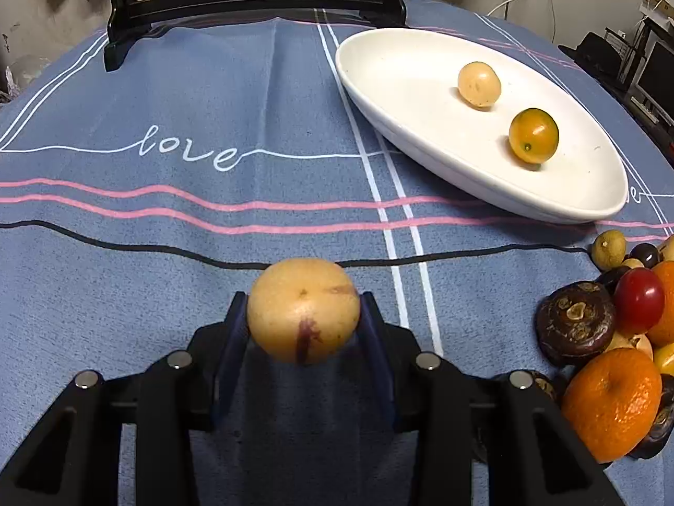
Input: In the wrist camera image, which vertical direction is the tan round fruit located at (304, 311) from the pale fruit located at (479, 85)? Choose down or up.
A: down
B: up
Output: A
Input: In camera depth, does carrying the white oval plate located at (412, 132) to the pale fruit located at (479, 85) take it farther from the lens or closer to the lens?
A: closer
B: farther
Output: B
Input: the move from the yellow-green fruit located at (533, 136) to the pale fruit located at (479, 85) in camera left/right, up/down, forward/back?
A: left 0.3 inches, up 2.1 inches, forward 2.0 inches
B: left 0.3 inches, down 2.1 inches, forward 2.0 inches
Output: A
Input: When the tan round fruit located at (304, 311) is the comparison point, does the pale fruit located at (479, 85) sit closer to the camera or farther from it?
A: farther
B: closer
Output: A
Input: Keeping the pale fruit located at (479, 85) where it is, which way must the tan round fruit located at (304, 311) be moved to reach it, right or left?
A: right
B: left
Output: A
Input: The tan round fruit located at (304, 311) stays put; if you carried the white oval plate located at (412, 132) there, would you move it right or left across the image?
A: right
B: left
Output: B
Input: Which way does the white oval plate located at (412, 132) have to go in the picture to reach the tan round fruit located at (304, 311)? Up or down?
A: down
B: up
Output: A
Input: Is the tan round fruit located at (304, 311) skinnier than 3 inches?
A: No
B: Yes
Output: B
